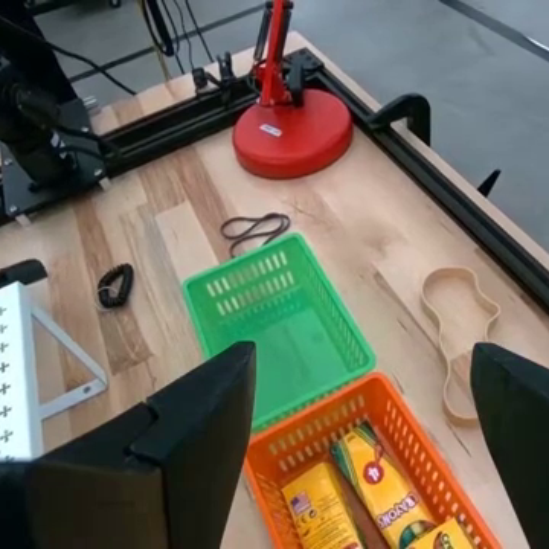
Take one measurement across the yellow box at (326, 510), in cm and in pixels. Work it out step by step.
True size ~ 3.7 cm
Edge pixels: (294, 523), (345, 503)
Size in pixels = sqrt((345 - 294)**2 + (523 - 503)**2) = 55 px
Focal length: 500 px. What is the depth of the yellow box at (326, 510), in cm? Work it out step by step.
Depth = focal length * true size / size in pixels = 500 * 3.7 / 55 = 33.6 cm
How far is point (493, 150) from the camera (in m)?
1.844
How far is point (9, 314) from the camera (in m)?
0.327
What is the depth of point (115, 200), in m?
0.604
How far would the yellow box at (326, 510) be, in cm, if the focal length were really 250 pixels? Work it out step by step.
Depth = focal length * true size / size in pixels = 250 * 3.7 / 55 = 16.8 cm
